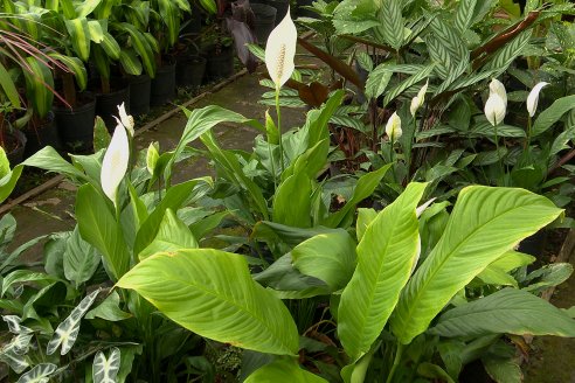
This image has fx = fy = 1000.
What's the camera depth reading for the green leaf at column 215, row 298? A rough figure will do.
Somewhere near 1.5 m.
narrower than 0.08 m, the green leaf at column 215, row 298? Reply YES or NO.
NO.
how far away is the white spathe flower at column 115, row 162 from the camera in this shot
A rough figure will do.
The camera is 1.7 m from the white spathe flower at column 115, row 162.
